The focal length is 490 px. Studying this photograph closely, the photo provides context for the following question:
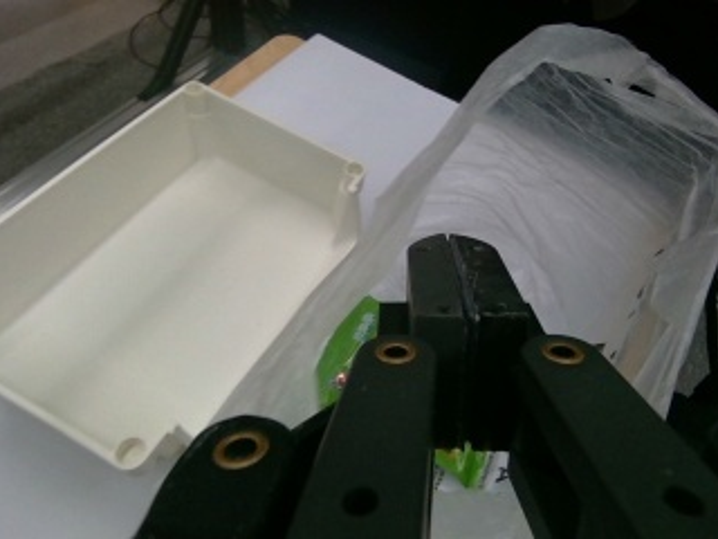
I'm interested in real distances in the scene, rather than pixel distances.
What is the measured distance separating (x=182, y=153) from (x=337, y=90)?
21.5 centimetres

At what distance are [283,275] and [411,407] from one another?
0.404m

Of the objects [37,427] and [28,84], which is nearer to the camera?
[37,427]

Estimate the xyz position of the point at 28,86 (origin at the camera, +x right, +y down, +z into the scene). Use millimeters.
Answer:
(-982, -546, 1530)

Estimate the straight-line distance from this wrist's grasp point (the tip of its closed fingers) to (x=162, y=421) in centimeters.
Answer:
33.5

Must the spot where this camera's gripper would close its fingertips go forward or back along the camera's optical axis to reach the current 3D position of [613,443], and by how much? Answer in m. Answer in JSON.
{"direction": "back", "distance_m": 0.057}

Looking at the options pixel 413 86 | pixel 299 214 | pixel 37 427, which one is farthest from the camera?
pixel 413 86

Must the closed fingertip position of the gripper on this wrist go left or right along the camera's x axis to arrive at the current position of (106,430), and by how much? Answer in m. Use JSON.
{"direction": "left", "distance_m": 0.202}

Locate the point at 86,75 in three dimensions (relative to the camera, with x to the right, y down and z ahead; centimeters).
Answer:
(-84.5, -60.6, 158.4)

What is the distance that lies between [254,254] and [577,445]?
17.01 inches

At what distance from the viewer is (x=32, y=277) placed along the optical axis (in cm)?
40.6

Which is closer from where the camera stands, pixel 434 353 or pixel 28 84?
pixel 434 353

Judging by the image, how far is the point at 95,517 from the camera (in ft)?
1.132

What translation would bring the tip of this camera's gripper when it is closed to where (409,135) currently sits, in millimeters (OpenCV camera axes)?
(43, -163, 473)

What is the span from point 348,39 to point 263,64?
0.465 m

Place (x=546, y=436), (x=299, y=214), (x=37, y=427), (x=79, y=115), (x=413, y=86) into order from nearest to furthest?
(x=546, y=436) < (x=37, y=427) < (x=299, y=214) < (x=413, y=86) < (x=79, y=115)

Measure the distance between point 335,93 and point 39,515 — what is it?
0.501 m

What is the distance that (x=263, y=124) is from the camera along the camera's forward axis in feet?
1.509

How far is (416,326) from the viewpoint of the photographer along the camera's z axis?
8.2cm

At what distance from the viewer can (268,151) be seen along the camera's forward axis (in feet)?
1.587

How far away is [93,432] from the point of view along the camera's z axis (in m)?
0.368

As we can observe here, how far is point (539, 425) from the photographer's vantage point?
0.066m

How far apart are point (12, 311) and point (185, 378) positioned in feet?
0.471

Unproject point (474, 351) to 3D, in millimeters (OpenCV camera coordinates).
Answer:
(19, 14, 80)

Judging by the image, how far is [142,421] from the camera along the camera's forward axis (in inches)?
14.84

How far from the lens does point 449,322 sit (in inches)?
3.15

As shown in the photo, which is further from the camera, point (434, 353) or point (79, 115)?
point (79, 115)
